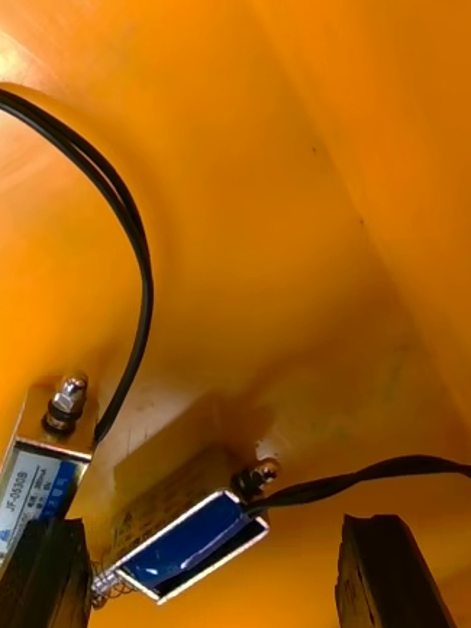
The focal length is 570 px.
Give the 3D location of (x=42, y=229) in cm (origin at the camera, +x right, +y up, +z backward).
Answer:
(-3.3, 1.4, -9.6)

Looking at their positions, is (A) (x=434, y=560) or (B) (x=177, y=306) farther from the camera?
(A) (x=434, y=560)

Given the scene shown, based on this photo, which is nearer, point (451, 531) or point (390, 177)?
point (390, 177)

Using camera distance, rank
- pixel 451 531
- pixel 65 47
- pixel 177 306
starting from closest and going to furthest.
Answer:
1. pixel 65 47
2. pixel 177 306
3. pixel 451 531

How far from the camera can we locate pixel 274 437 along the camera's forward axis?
0.396ft

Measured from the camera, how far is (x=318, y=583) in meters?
0.142

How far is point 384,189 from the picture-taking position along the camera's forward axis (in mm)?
99

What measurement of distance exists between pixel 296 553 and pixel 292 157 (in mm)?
92

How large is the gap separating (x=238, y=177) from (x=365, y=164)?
2.2cm

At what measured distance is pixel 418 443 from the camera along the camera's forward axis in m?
0.126

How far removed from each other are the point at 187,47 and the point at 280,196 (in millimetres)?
29

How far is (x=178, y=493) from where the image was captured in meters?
0.116

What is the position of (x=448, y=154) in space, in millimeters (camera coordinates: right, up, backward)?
(37, 28, -98)

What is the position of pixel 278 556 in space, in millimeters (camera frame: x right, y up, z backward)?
(10, -56, -136)

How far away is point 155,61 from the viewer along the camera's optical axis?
86mm

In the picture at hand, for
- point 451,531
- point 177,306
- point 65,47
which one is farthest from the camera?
point 451,531

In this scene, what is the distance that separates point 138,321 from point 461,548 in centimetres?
9.7

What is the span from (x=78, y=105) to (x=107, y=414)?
2.24 inches

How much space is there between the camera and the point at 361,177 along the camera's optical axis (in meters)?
0.098

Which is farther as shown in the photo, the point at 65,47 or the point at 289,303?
the point at 289,303

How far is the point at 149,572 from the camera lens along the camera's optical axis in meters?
0.116

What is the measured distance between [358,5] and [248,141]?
2.7 cm

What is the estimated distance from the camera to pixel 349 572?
99mm
